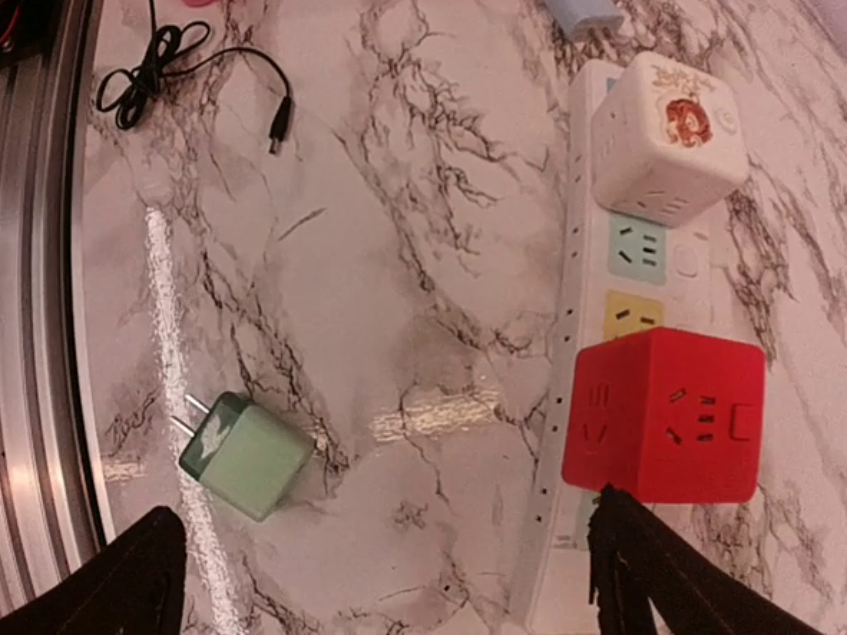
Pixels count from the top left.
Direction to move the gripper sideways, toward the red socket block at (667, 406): right.
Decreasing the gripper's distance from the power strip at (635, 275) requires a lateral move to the right.
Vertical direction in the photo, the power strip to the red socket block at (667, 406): down.
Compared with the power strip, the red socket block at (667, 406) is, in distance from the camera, closer.
